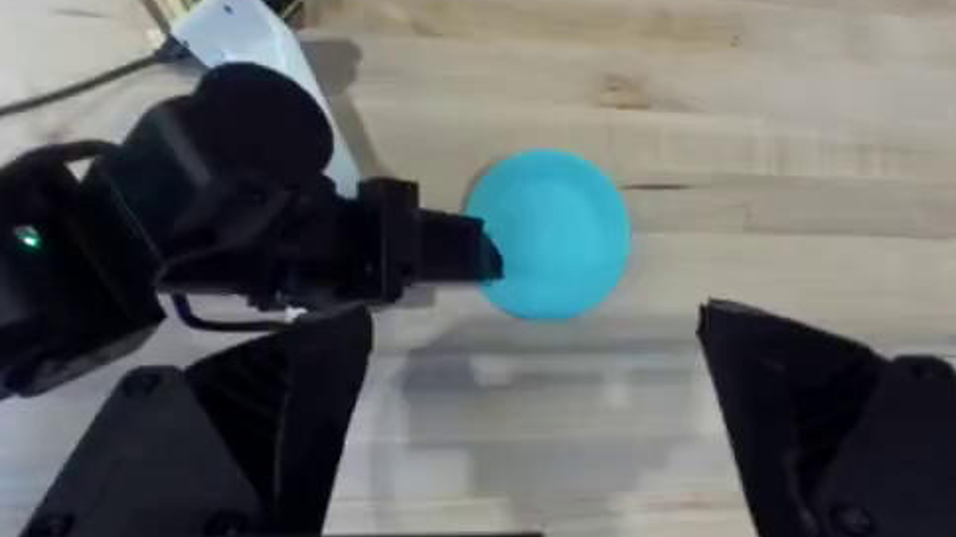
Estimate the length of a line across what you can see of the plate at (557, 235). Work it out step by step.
Physical span: about 12.1 cm
Opposite edges: (533, 149), (570, 317)
Span in pixels = sqrt((570 - 533)^2 + (317 - 149)^2) = 172 px
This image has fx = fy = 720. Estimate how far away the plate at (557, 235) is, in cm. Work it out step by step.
Depth = focal length * physical span / span in pixels = 720 * 12.1 / 172 = 50.7 cm
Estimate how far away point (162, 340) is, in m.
0.458
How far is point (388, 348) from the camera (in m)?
0.481
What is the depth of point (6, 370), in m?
0.277
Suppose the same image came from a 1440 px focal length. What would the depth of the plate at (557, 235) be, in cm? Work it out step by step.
Depth = focal length * physical span / span in pixels = 1440 * 12.1 / 172 = 101.3 cm
